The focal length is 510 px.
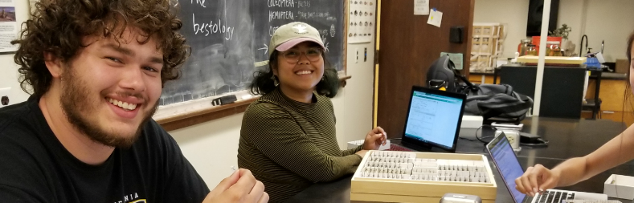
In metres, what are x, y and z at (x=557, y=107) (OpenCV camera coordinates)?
(1.68, 0.04, 3.45)

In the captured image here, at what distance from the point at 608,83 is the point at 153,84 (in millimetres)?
5244

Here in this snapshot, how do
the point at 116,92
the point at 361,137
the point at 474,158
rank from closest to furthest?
1. the point at 116,92
2. the point at 474,158
3. the point at 361,137

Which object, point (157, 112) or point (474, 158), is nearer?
point (474, 158)

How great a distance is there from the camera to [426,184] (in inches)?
59.6

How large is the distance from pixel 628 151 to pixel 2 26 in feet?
6.75

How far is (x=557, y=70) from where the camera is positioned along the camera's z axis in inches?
135

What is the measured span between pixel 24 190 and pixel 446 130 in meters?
1.69

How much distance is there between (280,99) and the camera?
6.30 ft

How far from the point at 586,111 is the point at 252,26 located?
3.30m

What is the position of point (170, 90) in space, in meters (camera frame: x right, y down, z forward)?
(-0.64, -0.05, 2.30)

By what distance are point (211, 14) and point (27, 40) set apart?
1387mm

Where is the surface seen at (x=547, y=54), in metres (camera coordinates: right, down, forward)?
(1.94, -0.40, 4.15)

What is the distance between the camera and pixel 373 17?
433cm

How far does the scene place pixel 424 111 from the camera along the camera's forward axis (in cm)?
235

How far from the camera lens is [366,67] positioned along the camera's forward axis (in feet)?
14.1

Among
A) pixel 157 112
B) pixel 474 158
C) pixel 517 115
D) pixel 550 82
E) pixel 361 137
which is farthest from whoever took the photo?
pixel 361 137

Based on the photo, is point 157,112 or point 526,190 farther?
point 157,112

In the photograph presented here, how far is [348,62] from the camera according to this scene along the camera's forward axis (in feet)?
12.9

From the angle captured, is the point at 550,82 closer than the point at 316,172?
No

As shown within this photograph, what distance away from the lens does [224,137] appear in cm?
273

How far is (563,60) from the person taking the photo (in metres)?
3.53

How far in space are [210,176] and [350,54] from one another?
1734 mm
